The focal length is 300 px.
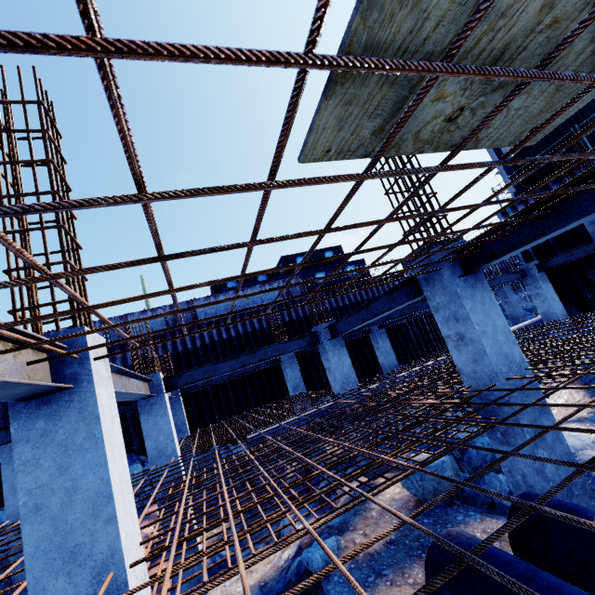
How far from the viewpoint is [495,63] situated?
1161 millimetres

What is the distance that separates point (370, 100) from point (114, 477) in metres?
3.27

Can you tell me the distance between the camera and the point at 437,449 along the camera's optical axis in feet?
24.8

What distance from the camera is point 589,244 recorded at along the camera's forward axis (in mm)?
10727

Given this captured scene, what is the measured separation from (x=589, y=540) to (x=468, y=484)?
1.39m

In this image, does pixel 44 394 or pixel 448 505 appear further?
pixel 448 505

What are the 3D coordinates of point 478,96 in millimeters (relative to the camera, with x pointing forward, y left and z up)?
(1310, -796, 886)

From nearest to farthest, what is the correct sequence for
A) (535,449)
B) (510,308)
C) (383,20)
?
(383,20)
(535,449)
(510,308)

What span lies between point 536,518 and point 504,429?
1556 mm

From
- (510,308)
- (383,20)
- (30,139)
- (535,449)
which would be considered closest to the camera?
(383,20)

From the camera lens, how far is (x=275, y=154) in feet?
3.39

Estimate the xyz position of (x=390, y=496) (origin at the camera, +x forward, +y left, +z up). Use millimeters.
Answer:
(6840, -2127, -4585)

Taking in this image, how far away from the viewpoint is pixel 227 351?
56.6 feet

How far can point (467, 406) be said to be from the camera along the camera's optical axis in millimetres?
4953

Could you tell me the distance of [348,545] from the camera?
219 inches

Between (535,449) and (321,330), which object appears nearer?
(535,449)

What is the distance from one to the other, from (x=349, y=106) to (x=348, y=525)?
7512 millimetres

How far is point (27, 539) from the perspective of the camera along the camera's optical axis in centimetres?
220

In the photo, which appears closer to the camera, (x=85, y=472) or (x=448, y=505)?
(x=85, y=472)

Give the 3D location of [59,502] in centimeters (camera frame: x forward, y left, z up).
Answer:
(232, 185, -160)

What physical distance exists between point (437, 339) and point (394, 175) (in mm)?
28419

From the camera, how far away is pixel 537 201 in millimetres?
2727

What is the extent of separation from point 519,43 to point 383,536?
2407mm
